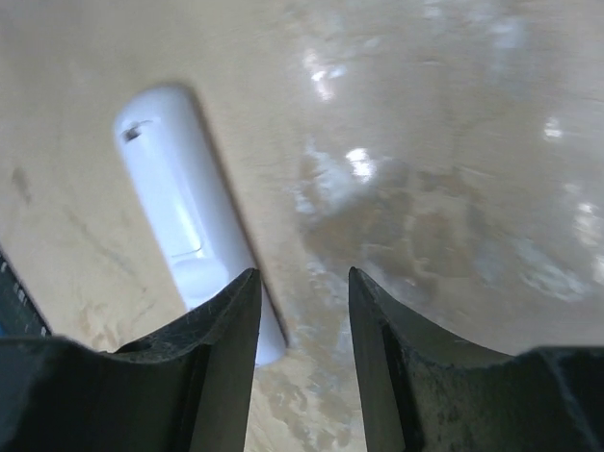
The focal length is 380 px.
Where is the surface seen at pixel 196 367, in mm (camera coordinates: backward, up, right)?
(-64, -24, -18)

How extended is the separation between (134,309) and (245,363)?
161 millimetres

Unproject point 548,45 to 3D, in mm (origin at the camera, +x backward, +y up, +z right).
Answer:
(-114, 55, 76)

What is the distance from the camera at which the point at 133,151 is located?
16.9cm

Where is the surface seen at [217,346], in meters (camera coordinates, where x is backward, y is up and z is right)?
(-0.077, -0.025, -0.017)

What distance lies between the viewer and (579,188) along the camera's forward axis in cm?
12.1

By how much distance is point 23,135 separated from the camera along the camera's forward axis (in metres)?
0.235

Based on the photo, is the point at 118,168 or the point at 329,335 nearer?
the point at 329,335

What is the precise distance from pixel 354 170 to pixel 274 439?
0.555ft

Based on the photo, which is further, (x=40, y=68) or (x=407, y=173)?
(x=40, y=68)

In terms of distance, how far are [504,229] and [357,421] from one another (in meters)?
0.122

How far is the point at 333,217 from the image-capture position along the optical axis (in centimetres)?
16.2

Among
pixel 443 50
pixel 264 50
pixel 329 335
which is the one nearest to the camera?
pixel 443 50

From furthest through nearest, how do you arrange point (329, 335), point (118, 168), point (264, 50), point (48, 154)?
point (48, 154) > point (118, 168) > point (329, 335) > point (264, 50)

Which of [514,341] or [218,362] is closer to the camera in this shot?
[218,362]

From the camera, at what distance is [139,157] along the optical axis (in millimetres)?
168

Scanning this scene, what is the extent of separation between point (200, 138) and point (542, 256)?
5.74 inches

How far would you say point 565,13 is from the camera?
0.110m

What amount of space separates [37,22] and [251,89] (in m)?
0.136

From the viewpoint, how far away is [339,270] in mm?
169

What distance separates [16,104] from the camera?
0.229 m

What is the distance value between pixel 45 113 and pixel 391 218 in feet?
0.679

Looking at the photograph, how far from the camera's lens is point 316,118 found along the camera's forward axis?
153 mm
